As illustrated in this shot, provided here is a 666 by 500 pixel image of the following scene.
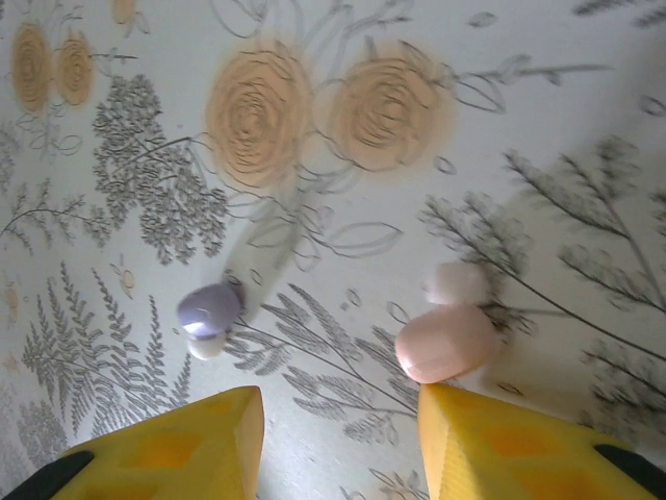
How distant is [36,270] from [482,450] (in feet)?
0.773

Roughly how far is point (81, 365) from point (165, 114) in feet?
0.442

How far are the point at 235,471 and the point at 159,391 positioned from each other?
107 millimetres

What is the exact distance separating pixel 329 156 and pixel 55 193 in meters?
0.156

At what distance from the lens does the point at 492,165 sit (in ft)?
0.279

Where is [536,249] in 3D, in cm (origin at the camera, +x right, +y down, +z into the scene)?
(4.1, 0.0, 8.2)

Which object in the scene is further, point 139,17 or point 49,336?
point 49,336

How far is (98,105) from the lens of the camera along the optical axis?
0.533ft

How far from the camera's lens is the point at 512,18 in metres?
0.080

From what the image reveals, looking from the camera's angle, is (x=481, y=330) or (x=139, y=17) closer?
(x=481, y=330)

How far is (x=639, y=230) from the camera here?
0.238ft

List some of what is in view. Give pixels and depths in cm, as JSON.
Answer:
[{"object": "pink earbud", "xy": [447, 343], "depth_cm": 8.4}]

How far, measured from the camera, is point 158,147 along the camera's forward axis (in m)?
0.144

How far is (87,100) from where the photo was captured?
6.54 inches

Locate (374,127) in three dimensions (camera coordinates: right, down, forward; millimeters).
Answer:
(9, -30, 98)

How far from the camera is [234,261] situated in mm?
130

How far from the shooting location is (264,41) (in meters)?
0.113
